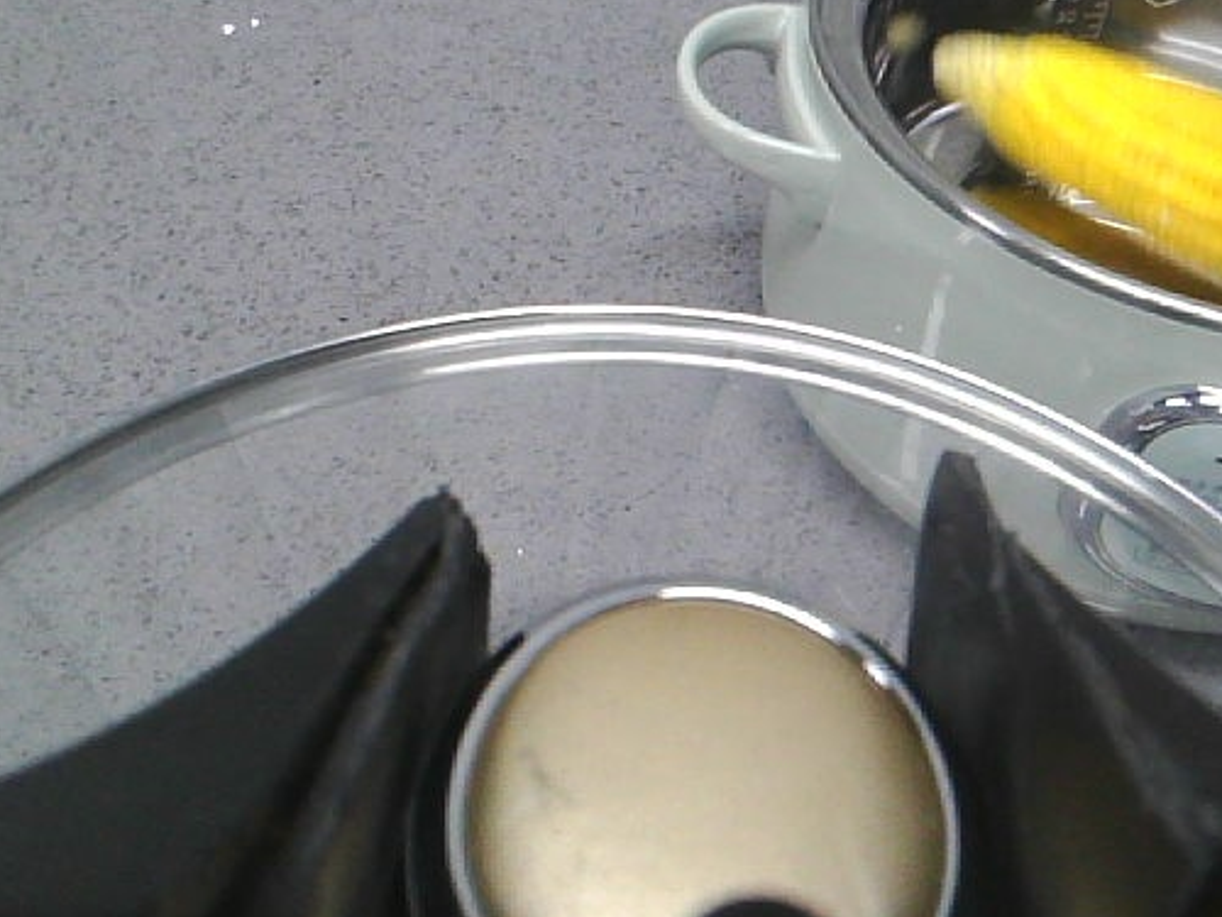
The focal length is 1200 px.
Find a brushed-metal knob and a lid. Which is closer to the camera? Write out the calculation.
Brushed-metal knob: at (707, 783), depth: about 9.3 cm
Lid: at (675, 524), depth: about 37.0 cm
Comparison: 9.3 < 37.0
Closer to the camera: brushed-metal knob
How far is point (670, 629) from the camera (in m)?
0.103
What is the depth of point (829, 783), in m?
0.094
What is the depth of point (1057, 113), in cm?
37.0
